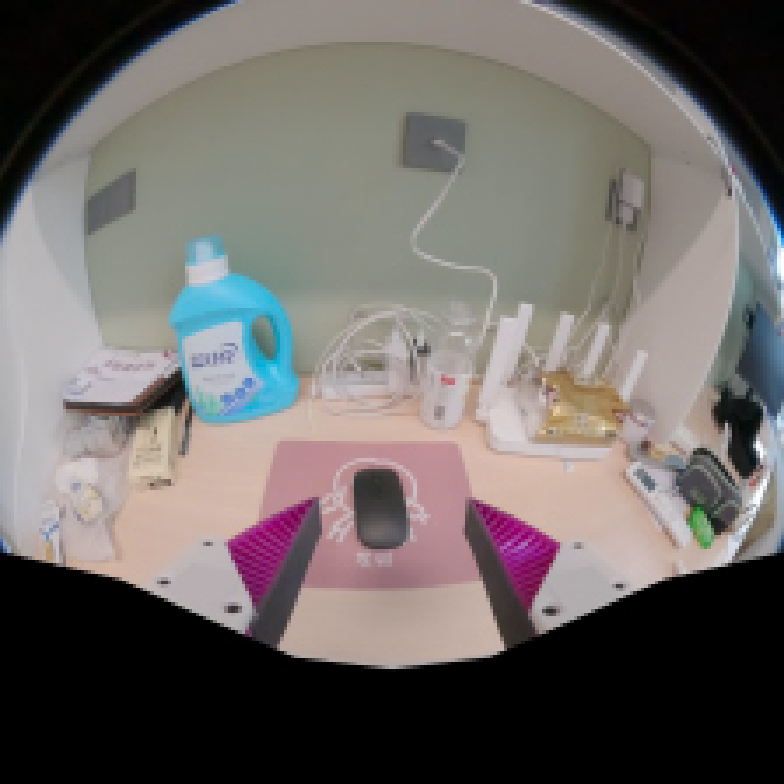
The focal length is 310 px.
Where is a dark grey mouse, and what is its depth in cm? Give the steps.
Pixel: (383, 512)
Opposite edges: (355, 509), (404, 509)
Size in pixels = 404 - 355 = 49 px
Real size ≈ 5.4 cm
Distance from the camera = focal length · real size / size in pixels = 310 · 5.4 / 49 = 34.2 cm
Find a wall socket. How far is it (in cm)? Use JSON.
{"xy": [435, 145], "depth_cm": 31.5}
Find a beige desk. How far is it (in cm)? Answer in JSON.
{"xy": [211, 484], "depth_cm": 34.1}
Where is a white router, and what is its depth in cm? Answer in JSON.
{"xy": [509, 435], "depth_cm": 40.9}
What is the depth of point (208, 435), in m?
0.410
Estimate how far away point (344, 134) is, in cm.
31.0
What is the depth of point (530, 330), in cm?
52.2
